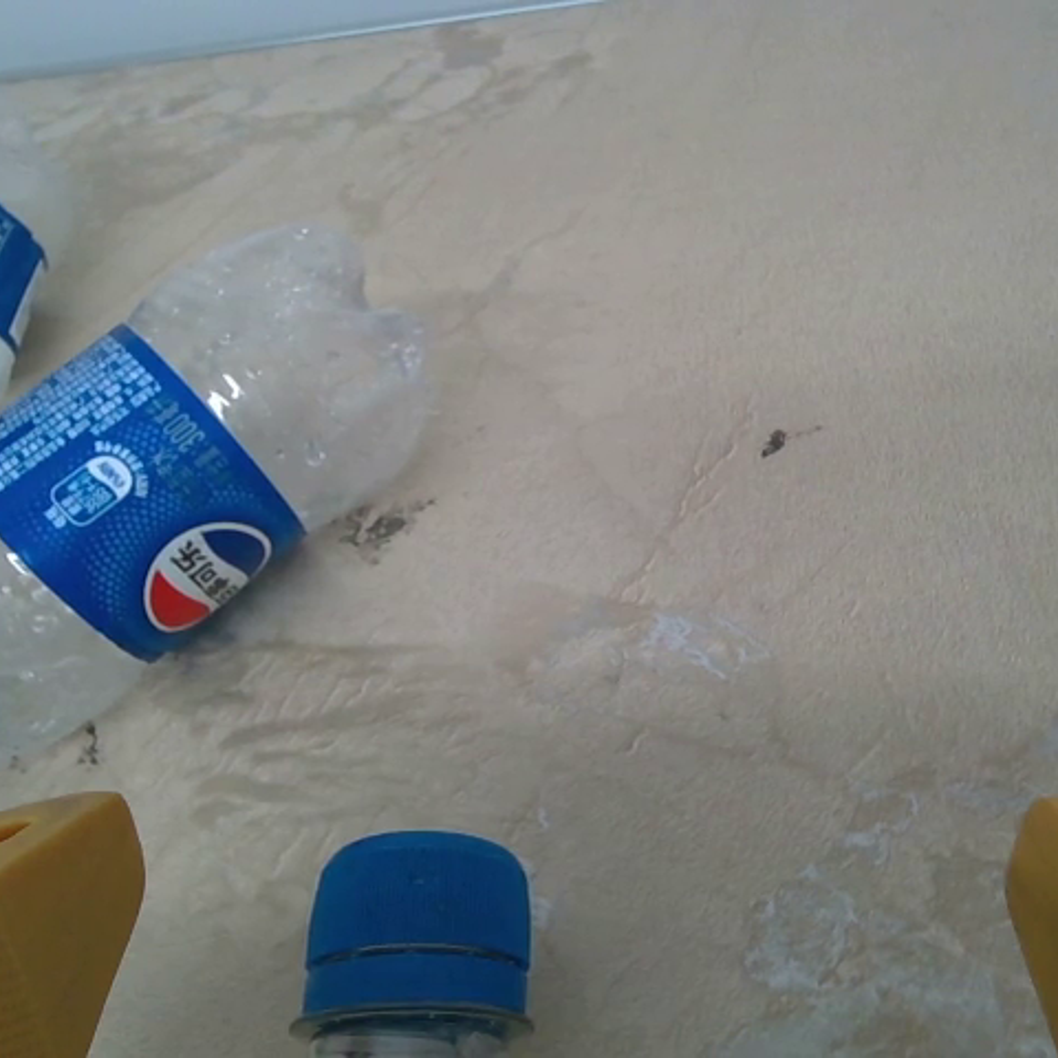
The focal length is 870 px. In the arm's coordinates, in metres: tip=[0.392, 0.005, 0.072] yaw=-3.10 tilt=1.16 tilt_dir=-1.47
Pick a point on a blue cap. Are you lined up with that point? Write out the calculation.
Blue cap: pixel (417, 926)
Where the gripper would land if lowered straight down: (622, 965)
Offset right in the picture ≈ -0.022 m
Offset up in the picture ≈ -0.003 m
Picture right, in the arm's axes = (cos(yaw), sin(yaw)) = (cos(-3.10), sin(-3.10)) = (-0.999, -0.042)
Picture up, in the arm's axes = (-sin(yaw), cos(yaw)) = (0.042, -0.999)
Move = offset right × picture right + offset up × picture up = -0.022 × (-0.999, -0.042) + (-0.003) × (0.042, -0.999) = (0.022, 0.004) m
New position = tip + move = (0.392, 0.005) + (0.022, 0.004) = (0.414, 0.009) m
Distance to move = √(0.022² + 0.004²) = 0.022 m
Lined up (within 0.02 m)? 0.022 ≥ 0.02, so no
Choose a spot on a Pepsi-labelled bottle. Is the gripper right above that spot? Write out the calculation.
Pepsi-labelled bottle: pixel (131, 519)
Where the gripper would land if lowered straight down: (622, 965)
Offset right in the picture ≈ -0.082 m
Offset up in the picture ≈ 0.065 m
Picture right, in the arm's axes = (cos(yaw), sin(yaw)) = (cos(-3.10), sin(-3.10)) = (-0.999, -0.042)
Picture up, in the arm's axes = (-sin(yaw), cos(yaw)) = (0.042, -0.999)
Move = offset right × picture right + offset up × picture up = -0.082 × (-0.999, -0.042) + 0.065 × (0.042, -0.999) = (0.085, -0.061) m
New position = tip + move = (0.392, 0.005) + (0.085, -0.061) = (0.477, -0.056) m
Distance to move = √(0.085² + (-0.061)²) = 0.105 m
Lined up (within 0.02 m)? 0.105 ≥ 0.02, so no
